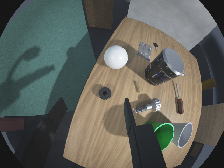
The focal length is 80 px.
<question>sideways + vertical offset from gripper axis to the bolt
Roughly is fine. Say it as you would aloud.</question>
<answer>right: five inches, down: three inches</answer>
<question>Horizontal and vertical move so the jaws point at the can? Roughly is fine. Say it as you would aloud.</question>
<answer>right: six inches, up: two inches</answer>
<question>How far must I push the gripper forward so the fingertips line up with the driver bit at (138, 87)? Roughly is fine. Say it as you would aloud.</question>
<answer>four inches</answer>
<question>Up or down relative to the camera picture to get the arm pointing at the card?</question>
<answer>up</answer>
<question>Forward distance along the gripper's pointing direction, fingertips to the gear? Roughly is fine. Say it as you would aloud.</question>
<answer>four inches</answer>
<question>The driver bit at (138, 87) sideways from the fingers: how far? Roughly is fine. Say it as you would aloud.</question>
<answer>right: four inches</answer>
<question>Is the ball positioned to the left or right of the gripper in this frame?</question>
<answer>right</answer>
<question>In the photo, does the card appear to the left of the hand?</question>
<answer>no</answer>
